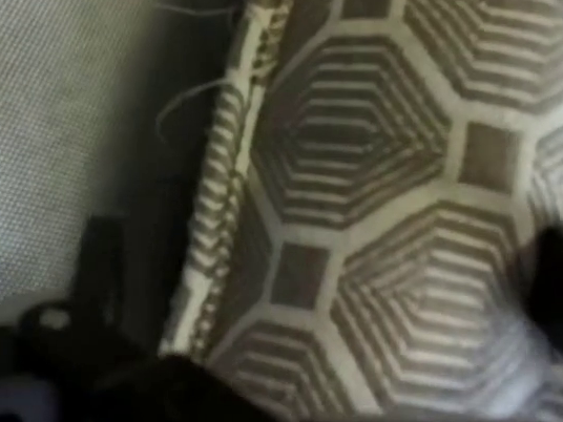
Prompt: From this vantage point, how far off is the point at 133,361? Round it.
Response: Depth: 10 centimeters.

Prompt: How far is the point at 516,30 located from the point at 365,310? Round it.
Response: My estimate is 7 centimeters.

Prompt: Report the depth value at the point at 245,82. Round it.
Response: Somewhere near 18 centimeters.

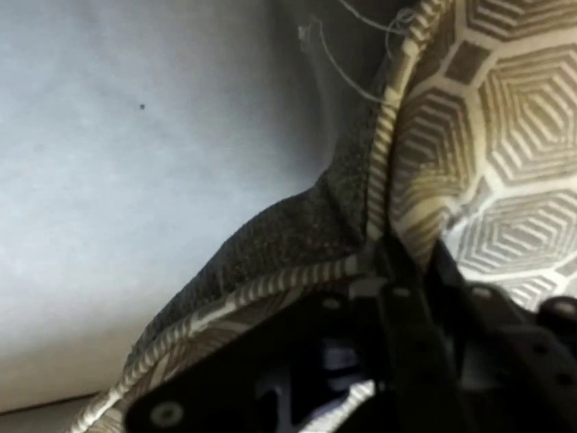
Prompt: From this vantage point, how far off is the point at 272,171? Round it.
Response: Depth: 43 centimeters.

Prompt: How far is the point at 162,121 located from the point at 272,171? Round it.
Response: My estimate is 10 centimeters.

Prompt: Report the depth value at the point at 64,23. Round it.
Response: Somewhere near 32 centimeters.

